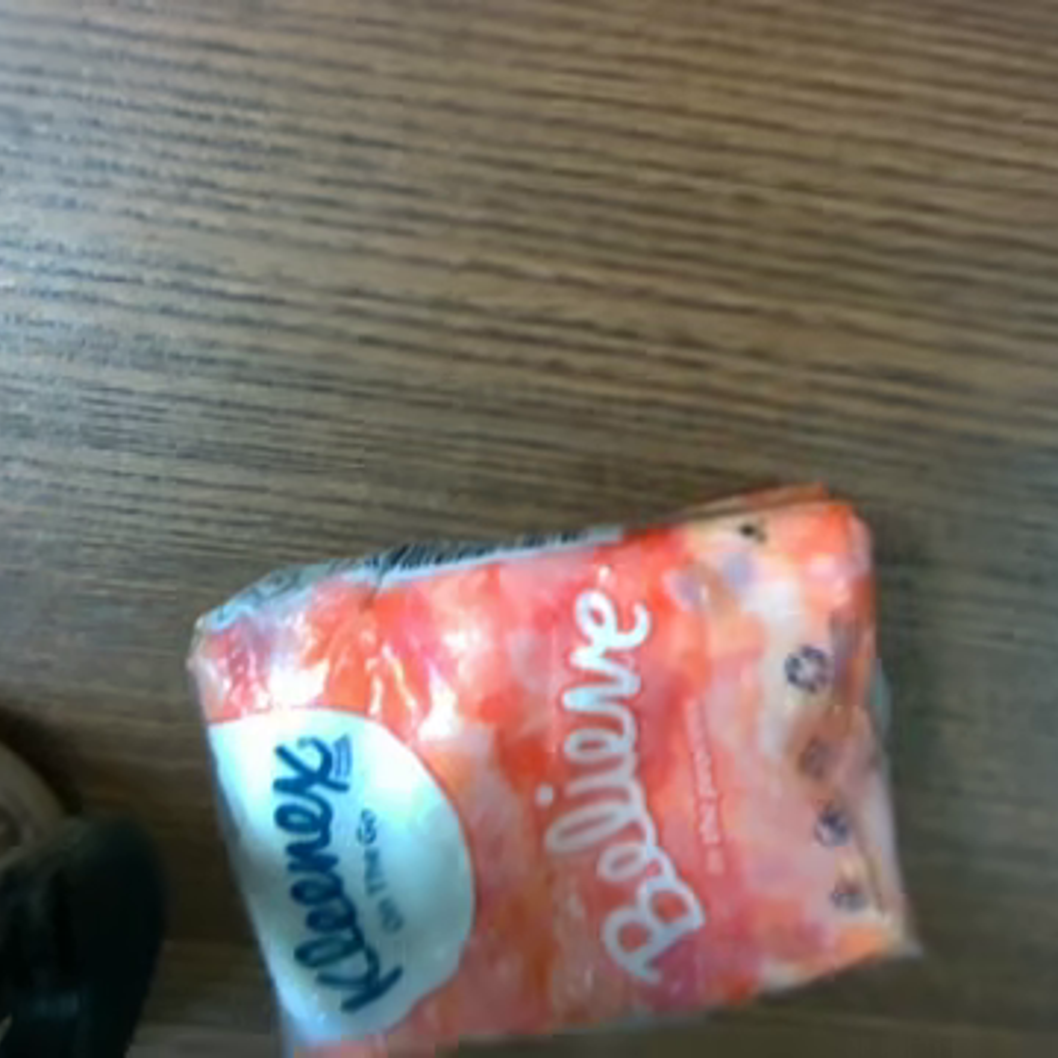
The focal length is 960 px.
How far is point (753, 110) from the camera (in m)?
0.12
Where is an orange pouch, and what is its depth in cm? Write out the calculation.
Pixel: (551, 777)
Opposite edges: (224, 827), (873, 730)
Apparent size = √((873 - 224)² + (827 - 730)²) = 656 px
Physical size ≈ 6.9 cm
Depth = focal length × physical size / apparent size = 960 × 6.9 / 656 = 10.1 cm
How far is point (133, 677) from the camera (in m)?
0.13
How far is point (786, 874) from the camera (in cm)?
10.2
